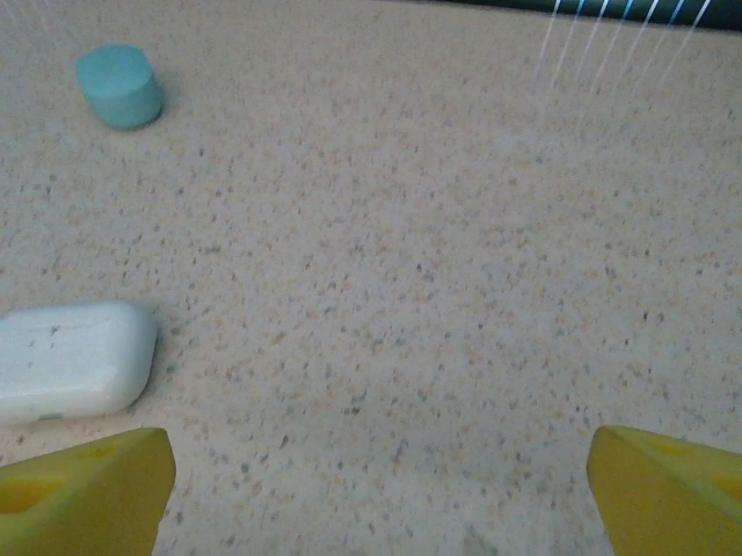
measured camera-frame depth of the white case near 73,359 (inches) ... 6.2
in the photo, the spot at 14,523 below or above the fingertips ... below
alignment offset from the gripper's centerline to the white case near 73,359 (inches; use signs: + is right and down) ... (-4.2, 0.8)
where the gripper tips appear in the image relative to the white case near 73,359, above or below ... below
